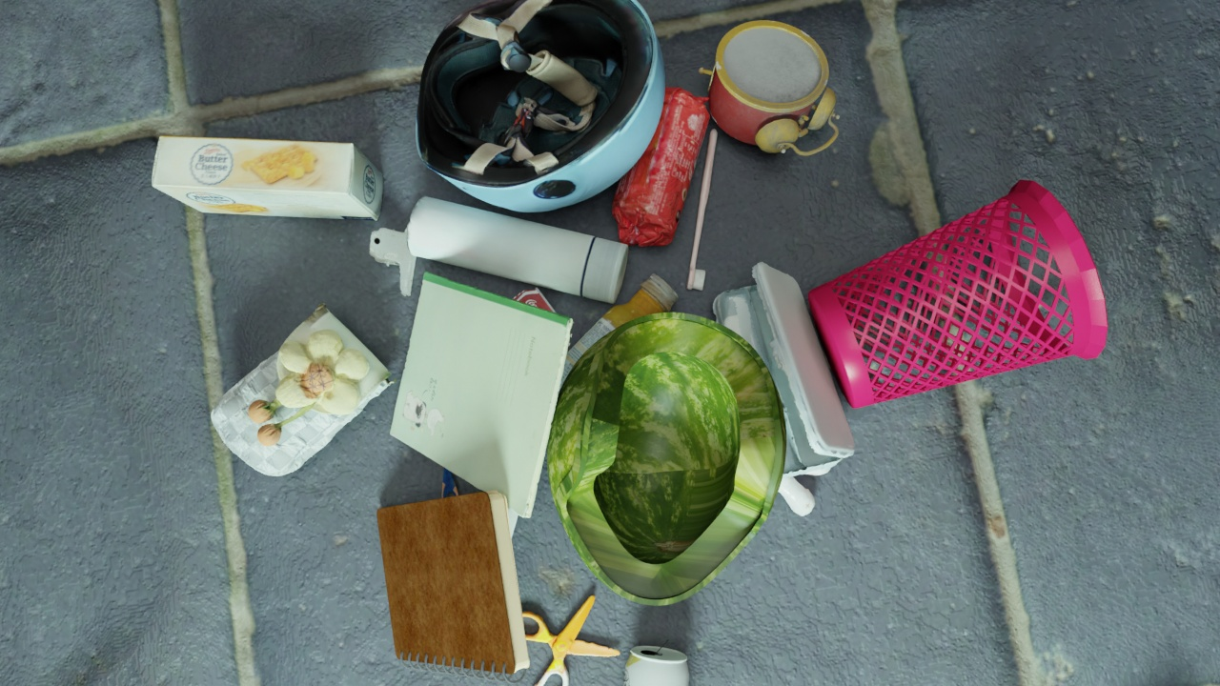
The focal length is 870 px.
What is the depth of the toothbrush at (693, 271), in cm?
95.4
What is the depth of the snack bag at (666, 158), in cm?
92.7
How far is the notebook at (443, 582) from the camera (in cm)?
84.1
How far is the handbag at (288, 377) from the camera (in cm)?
89.6
